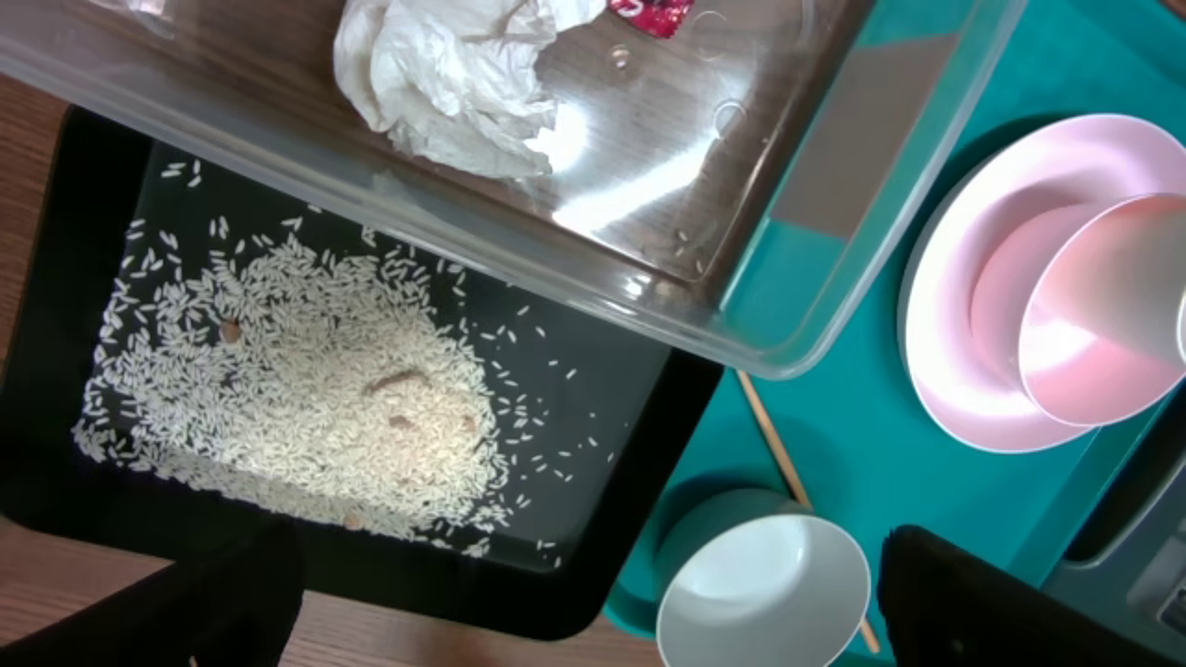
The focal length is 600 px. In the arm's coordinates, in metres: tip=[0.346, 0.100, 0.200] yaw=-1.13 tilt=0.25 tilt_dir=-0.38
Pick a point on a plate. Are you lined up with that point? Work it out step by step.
Plate: pixel (1081, 163)
Going straight down, the gripper lands at: (514, 287)
Gap right in the image ≈ 0.292 m
Gap up in the image ≈ 0.059 m
Image right, in the arm's axes = (cos(yaw), sin(yaw)) = (cos(-1.13), sin(-1.13)) = (0.427, -0.904)
Image up, in the arm's axes = (-sin(yaw), cos(yaw)) = (0.904, 0.427)
Move = gap right × image right + gap up × image up = 0.292 × (0.427, -0.904) + 0.059 × (0.904, 0.427) = (0.178, -0.239) m
Goal = tip + move = (0.346, 0.100) + (0.178, -0.239) = (0.524, -0.139) m
Distance to move = √(0.178² + (-0.239)²) = 0.298 m
Lined up (within 0.02 m)? 0.298 ≥ 0.02, so no
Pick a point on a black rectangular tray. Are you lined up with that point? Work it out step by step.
Black rectangular tray: pixel (84, 501)
Going straight down, the gripper lands at: (514, 287)
Gap right in the image ≈ -0.200 m
Gap up in the image ≈ -0.094 m
Image right, in the arm's axes = (cos(yaw), sin(yaw)) = (cos(-1.13), sin(-1.13)) = (0.427, -0.904)
Image up, in the arm's axes = (-sin(yaw), cos(yaw)) = (0.904, 0.427)
Move = gap right × image right + gap up × image up = -0.200 × (0.427, -0.904) + (-0.094) × (0.904, 0.427) = (-0.170, 0.141) m
Goal = tip + move = (0.346, 0.100) + (-0.170, 0.141) = (0.176, 0.241) m
Distance to move = √((-0.170)² + 0.141²) = 0.221 m
Lined up (within 0.02 m)? 0.221 ≥ 0.02, so no
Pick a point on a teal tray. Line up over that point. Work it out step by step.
Teal tray: pixel (1088, 62)
Going straight down, the gripper lands at: (514, 287)
Gap right in the image ≈ 0.298 m
Gap up in the image ≈ 0.109 m
Image right, in the arm's axes = (cos(yaw), sin(yaw)) = (cos(-1.13), sin(-1.13)) = (0.427, -0.904)
Image up, in the arm's axes = (-sin(yaw), cos(yaw)) = (0.904, 0.427)
Move = gap right × image right + gap up × image up = 0.298 × (0.427, -0.904) + 0.109 × (0.904, 0.427) = (0.226, -0.223) m
Goal = tip + move = (0.346, 0.100) + (0.226, -0.223) = (0.572, -0.123) m
Distance to move = √(0.226² + (-0.223)²) = 0.317 m
Already lined up (within 0.02 m)? 0.317 ≥ 0.02, so no
